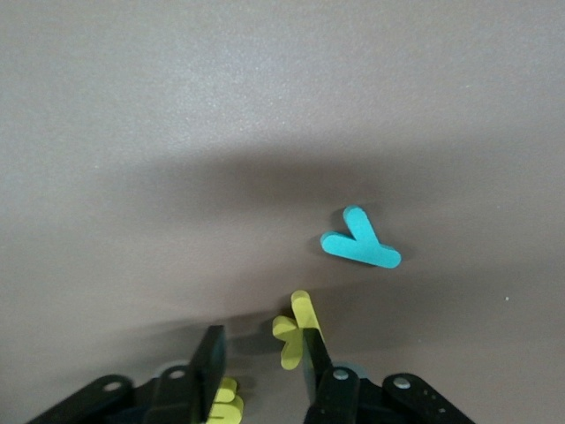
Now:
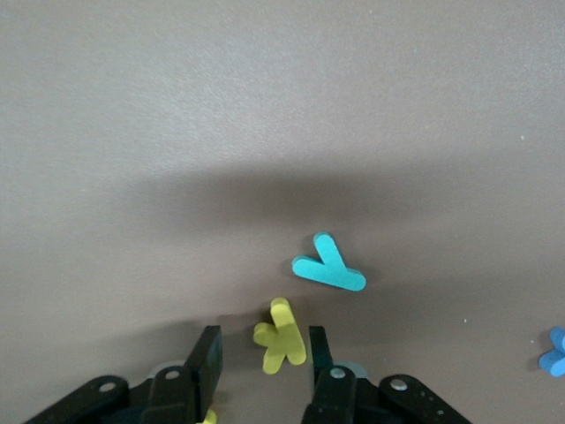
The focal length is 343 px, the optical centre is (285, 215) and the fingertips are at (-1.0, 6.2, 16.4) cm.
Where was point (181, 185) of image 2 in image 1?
[181, 171]
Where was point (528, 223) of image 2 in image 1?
out of view
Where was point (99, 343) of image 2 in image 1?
[106, 339]
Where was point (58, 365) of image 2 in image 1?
[65, 363]
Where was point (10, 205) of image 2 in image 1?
[7, 197]
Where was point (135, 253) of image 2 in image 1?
[141, 241]
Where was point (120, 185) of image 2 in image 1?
[116, 173]
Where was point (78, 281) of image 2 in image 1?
[80, 274]
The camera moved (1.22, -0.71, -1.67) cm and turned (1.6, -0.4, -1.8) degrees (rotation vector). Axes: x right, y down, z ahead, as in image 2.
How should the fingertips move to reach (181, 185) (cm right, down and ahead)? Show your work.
Match in image 1: (181, 171)
Lens distortion: small
Corrected for the turn = (181, 171) rotated by (-1.6, 0.4, 1.8) degrees = (185, 178)
Shift in y = 178 − 185 = -7 px, too small to triangulate
Depth ≈ 15.6 cm
Right of the camera = (x − centre x) × depth ÷ focal length = (181 − 285) × 15.6 ÷ 343 = -4.7 cm
Down from the camera = (y − centre y) × depth ÷ focal length = (185 − 215) × 15.6 ÷ 343 = -1.4 cm
From the fingertips = (right, down, depth) − fingertips = (-4.7, -1.4, 15.6) − (-1.0, 6.2, 16.4) = (-3.7, -7.6, -0.8) cm
Between the fingers? no
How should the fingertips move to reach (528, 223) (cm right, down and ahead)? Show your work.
Match in image 1: out of view, so can't triangulate
Depth ≈ 16.6 cm
Right of the camera ≈ 11.9 cm
Down from the camera ≈ 0.3 cm
From the fingertips = (right, down, depth) − fingertips = (11.9, 0.3, 16.6) − (-1.0, 6.2, 16.4) = (12.9, -5.9, 0.2) cm
Between the fingers? no
